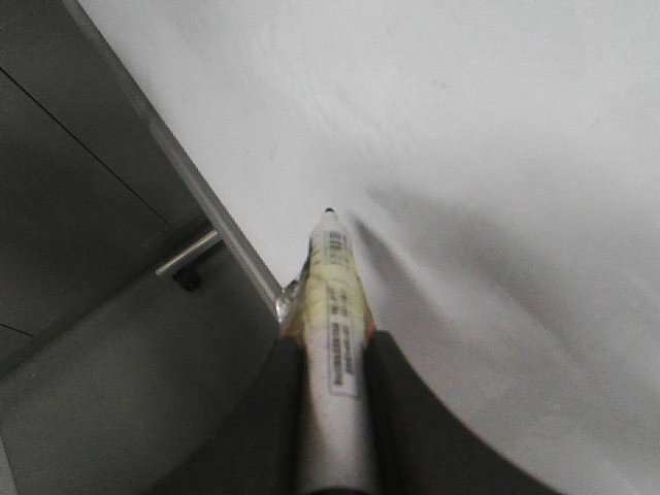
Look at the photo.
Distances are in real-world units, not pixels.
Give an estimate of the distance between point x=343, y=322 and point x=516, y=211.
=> About 81 millimeters
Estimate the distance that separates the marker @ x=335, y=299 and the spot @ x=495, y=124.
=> About 84 millimeters
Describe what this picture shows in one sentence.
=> A slim white and yellow pen-shaped object with a dark tip points toward a white surface with a straight edge, with a dark grey floor visible beyond the edge.
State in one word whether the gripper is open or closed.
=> Closed
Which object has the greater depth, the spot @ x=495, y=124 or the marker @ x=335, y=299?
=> The spot @ x=495, y=124
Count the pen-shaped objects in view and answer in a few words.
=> Just one
